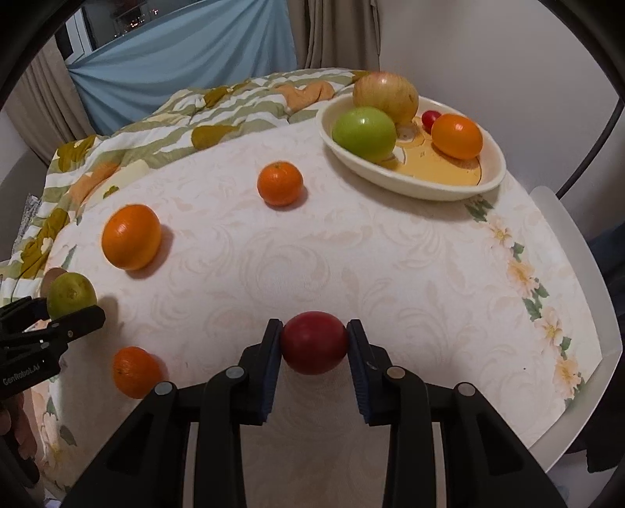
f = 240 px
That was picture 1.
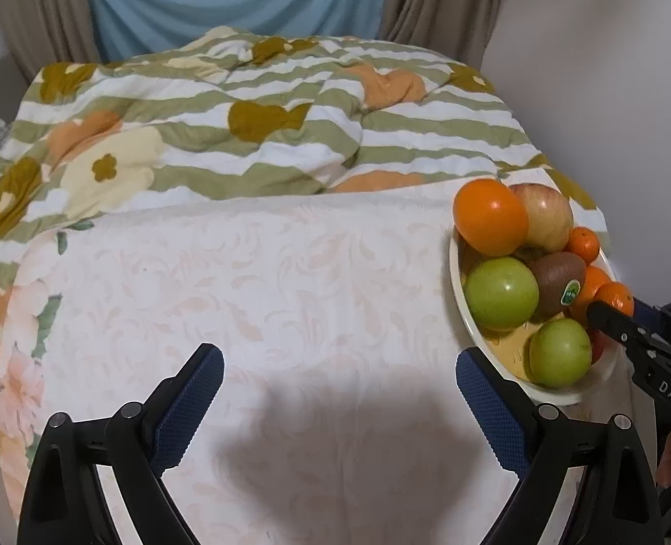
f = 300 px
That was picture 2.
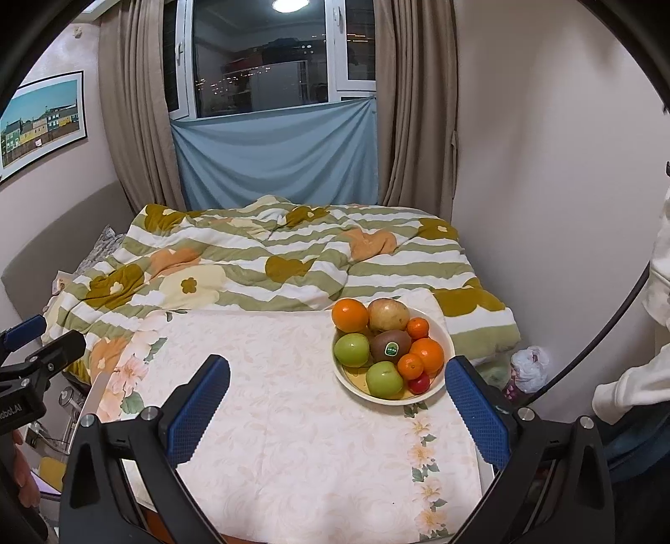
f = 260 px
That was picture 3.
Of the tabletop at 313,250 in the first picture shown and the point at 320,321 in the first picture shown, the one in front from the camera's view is the point at 320,321 in the first picture shown.
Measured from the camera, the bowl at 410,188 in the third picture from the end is 6.2in away.
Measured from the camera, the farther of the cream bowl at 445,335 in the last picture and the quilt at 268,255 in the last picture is the quilt.
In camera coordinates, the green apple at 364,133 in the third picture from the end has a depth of 6.6in.
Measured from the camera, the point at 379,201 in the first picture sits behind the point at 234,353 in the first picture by 2.0in.
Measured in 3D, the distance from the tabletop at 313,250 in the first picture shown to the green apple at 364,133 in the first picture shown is 4.1in.
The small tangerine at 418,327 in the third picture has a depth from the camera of 14.9in.
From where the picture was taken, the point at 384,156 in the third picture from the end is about 7.1in away.
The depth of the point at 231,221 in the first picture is 7.4in.
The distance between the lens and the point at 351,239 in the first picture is 6.8in.
